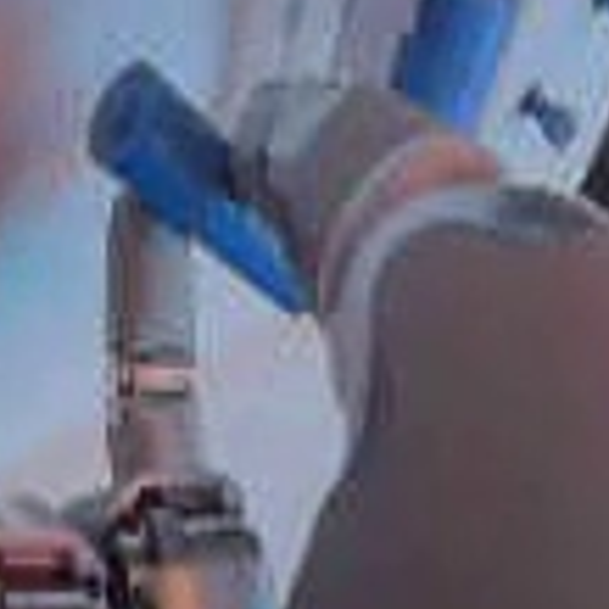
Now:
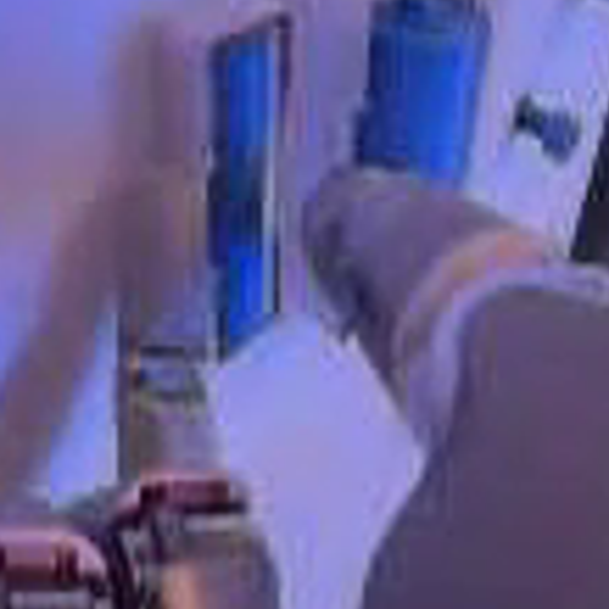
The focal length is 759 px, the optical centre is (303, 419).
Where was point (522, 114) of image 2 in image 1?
[531, 96]
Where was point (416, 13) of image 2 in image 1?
out of view
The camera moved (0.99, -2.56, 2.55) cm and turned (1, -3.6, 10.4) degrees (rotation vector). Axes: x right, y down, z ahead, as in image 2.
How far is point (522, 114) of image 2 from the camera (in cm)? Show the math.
Match in image 1: (531, 96)
Lens distortion: too large to triangulate
Depth by eye ~ 23.2 cm
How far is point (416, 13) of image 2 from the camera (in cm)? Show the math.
Match in image 1: out of view, so can't triangulate
Depth by eye ~ 13.4 cm
